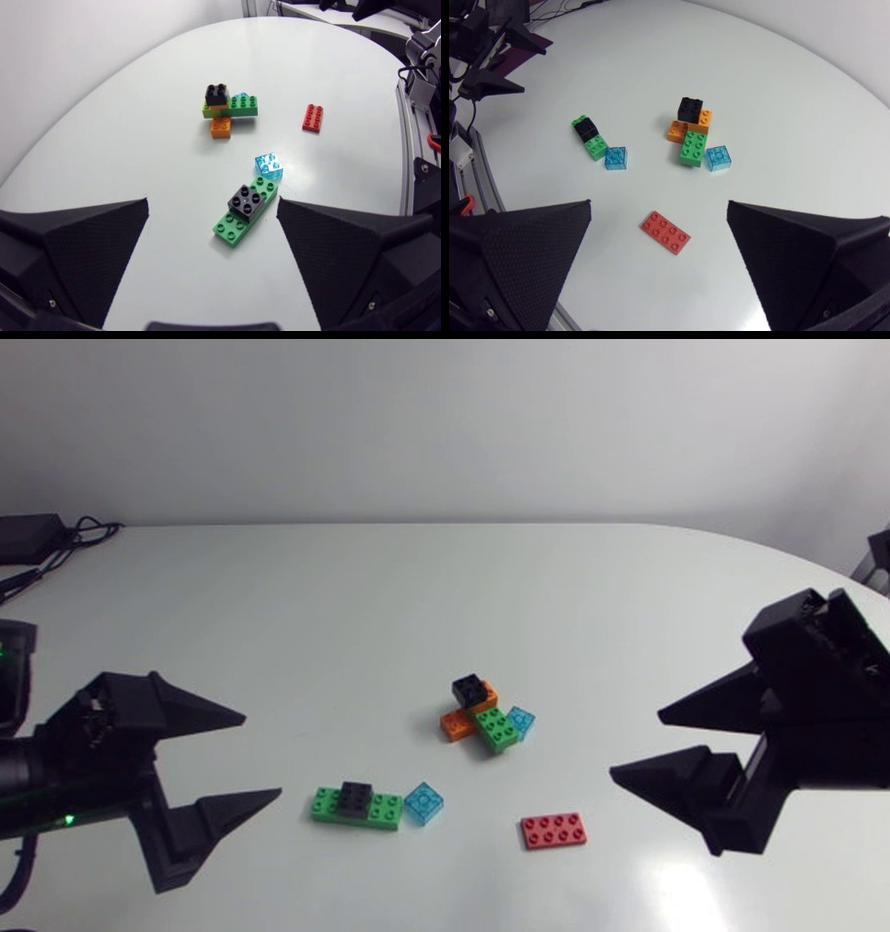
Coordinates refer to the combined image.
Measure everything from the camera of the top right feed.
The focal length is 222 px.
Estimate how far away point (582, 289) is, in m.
0.24
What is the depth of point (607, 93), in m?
0.46
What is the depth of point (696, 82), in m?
0.46
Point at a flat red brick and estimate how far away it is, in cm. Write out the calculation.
Position in the image: (666, 232)
Opposite edges: (657, 242), (672, 223)
Size in the image = sqrt((672 - 657)**2 + (242 - 223)**2) = 24 px
Physical size ~ 3.2 cm
Depth = focal length * physical size / size in the image = 222 * 3.2 / 24 = 29.6 cm
